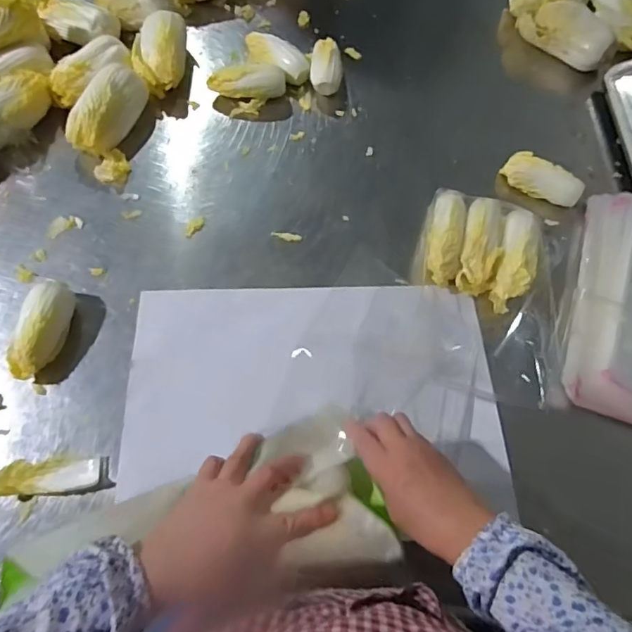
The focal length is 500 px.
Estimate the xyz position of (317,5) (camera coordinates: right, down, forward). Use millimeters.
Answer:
(4, -566, 846)

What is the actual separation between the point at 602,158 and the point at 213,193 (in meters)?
0.595

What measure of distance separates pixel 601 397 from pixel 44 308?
0.650m

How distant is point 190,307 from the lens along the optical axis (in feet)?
2.007

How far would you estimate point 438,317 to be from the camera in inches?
25.29

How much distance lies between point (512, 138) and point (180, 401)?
0.623 m

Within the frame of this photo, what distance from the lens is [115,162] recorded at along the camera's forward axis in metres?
0.696

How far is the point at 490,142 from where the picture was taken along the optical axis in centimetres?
75.0

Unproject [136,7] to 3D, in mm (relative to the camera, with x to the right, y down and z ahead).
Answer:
(-298, -515, 766)

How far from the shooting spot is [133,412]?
585 mm

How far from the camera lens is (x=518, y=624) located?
382 mm

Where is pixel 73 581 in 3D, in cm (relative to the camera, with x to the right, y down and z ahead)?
(-17.6, 19.0, 38.0)

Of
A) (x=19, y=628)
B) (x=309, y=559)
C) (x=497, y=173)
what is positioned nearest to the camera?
(x=19, y=628)

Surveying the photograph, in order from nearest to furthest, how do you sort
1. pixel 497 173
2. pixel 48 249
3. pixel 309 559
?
1. pixel 309 559
2. pixel 48 249
3. pixel 497 173

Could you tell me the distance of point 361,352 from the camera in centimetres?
61.6

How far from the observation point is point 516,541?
0.396 meters

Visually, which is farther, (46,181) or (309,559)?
(46,181)

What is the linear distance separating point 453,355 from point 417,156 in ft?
0.992

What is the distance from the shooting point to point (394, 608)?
35.7 centimetres

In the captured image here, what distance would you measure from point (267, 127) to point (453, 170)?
293 mm

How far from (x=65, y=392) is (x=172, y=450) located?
0.145m

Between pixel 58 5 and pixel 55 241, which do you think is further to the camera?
pixel 58 5

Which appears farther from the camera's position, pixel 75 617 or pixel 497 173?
pixel 497 173
